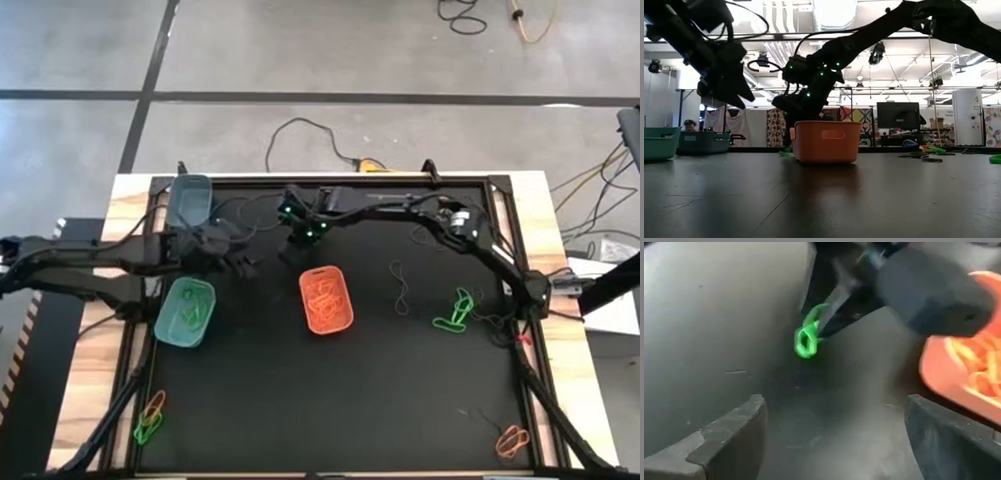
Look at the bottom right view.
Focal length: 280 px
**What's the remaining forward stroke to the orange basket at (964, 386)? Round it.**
Around 4 inches

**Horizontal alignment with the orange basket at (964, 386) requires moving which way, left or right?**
Right

